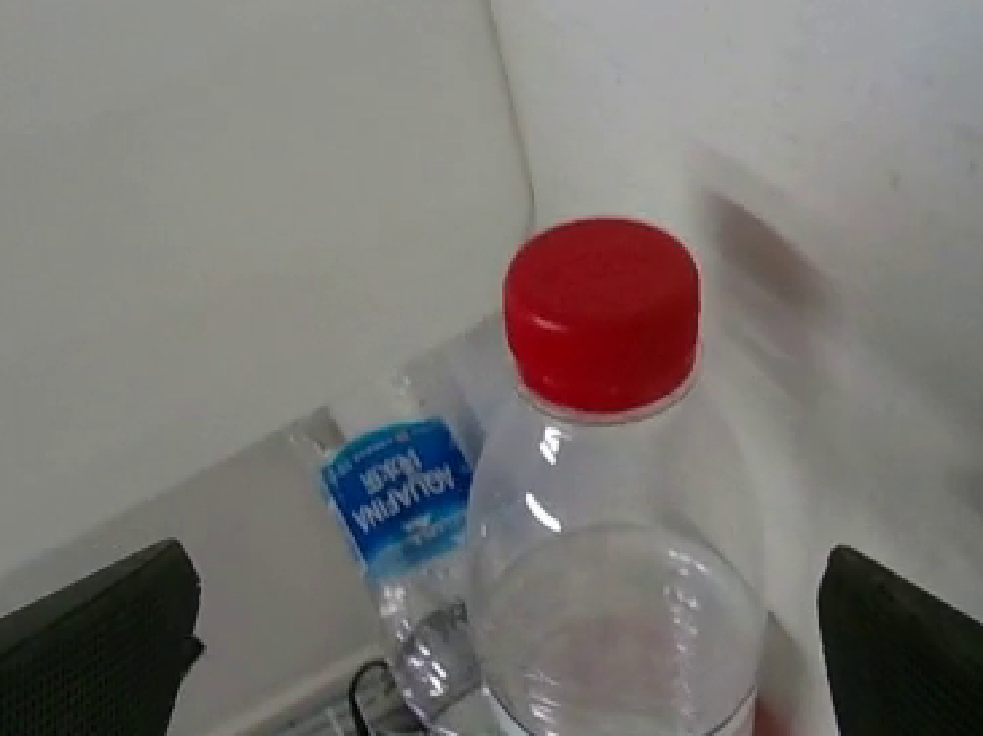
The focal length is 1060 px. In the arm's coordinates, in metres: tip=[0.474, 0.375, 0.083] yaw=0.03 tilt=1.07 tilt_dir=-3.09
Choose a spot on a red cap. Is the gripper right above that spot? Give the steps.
Red cap: pixel (605, 312)
Spot straight below the gripper: (861, 391)
Offset right in the picture ≈ -0.016 m
Offset up in the picture ≈ 0.021 m
Picture right, in the arm's axes = (cos(yaw), sin(yaw)) = (cos(0.03), sin(0.03)) = (1.000, 0.030)
Picture up, in the arm's axes = (-sin(yaw), cos(yaw)) = (-0.030, 1.000)
Move = offset right × picture right + offset up × picture up = -0.016 × (1.000, 0.030) + 0.021 × (-0.030, 1.000) = (-0.017, 0.021) m
Target = tip + move = (0.474, 0.375) + (-0.017, 0.021) = (0.457, 0.396) m
Distance to move = √((-0.017)² + 0.021²) = 0.027 m
Lined up (within 0.02 m)? 0.027 ≥ 0.02, so no
